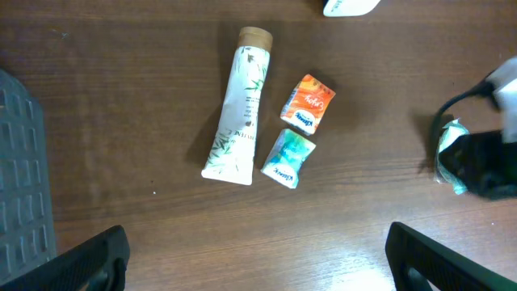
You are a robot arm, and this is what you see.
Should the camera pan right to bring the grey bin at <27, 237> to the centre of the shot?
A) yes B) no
B) no

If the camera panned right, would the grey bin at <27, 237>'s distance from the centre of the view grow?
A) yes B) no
A) yes

